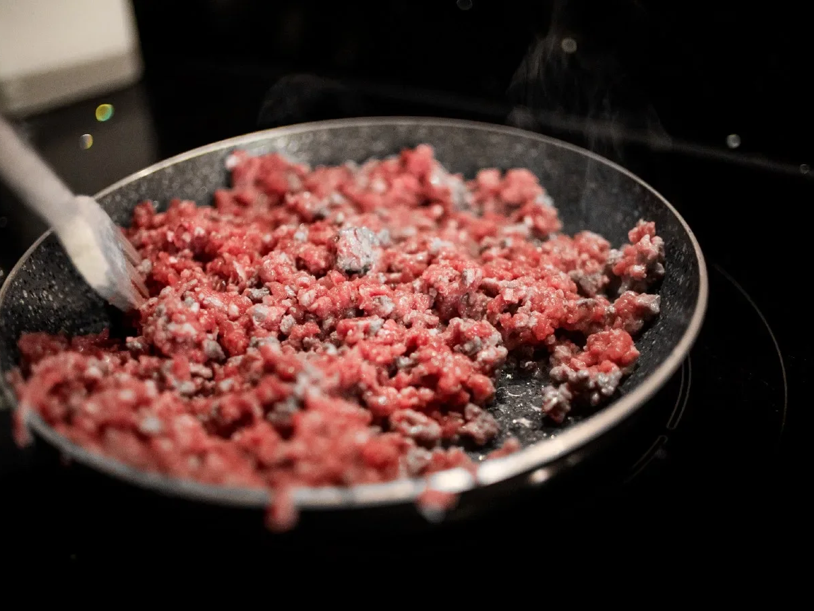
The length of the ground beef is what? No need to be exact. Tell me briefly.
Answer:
A ruler laid along the ground beef would read about 0.28m.
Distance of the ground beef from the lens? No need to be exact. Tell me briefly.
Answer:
Looking through the camera, the ground beef is about 0.37m away.
